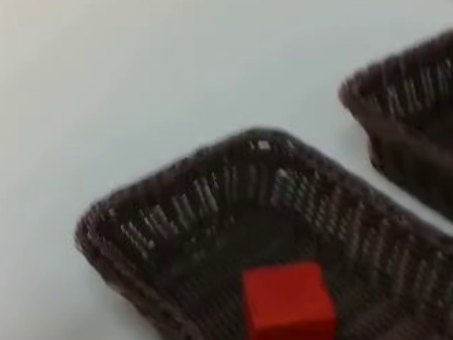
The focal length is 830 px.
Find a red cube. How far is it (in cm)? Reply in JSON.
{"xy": [290, 307], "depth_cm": 50.7}
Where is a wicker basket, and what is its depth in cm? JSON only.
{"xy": [445, 337], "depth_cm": 55.2}
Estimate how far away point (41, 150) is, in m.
0.73
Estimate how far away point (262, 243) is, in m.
0.62
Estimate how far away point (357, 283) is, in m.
0.59
